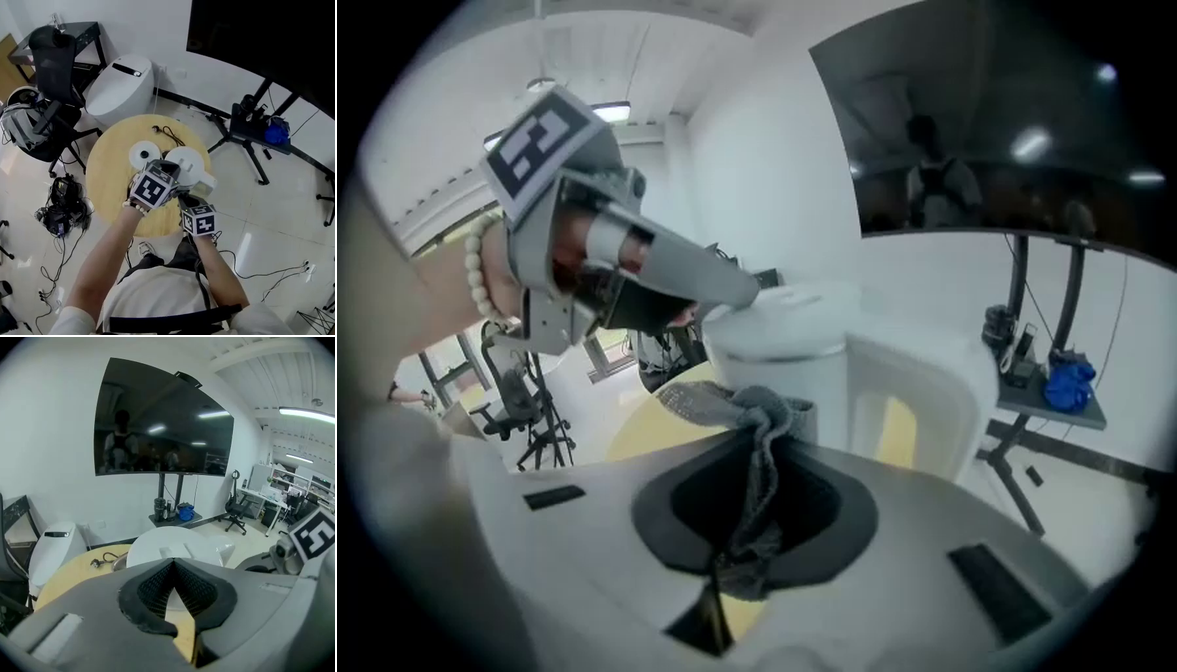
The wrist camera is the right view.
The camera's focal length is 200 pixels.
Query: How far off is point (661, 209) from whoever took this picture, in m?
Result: Point (661, 209) sits about 1.92 m away.
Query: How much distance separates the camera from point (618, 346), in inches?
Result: Around 86 in.
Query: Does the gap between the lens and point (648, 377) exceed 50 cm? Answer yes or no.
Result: Yes.
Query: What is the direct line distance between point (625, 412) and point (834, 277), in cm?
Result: 194 cm
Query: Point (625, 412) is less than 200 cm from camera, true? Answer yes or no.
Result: Yes.
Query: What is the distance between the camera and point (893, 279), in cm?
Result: Estimated at 85 cm.
